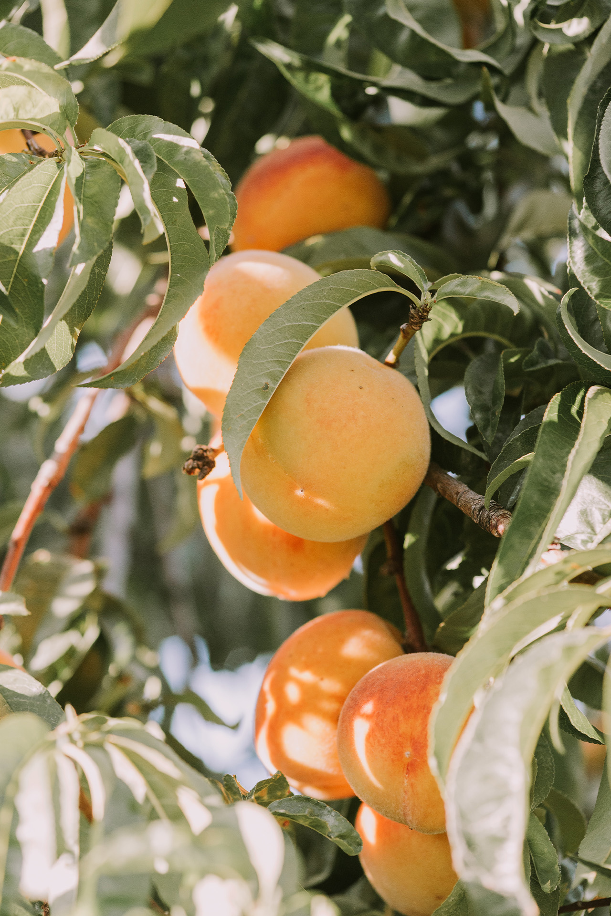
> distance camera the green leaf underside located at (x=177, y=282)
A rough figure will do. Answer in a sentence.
Its depth is about 35 centimetres.
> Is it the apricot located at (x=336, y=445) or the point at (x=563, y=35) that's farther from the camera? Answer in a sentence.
That would be the point at (x=563, y=35).
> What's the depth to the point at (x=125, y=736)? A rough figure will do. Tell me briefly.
29 centimetres.
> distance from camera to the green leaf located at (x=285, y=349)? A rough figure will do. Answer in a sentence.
The depth is 35 centimetres.
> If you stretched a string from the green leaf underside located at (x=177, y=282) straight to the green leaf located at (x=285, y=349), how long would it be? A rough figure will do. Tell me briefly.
Looks like 4 centimetres.
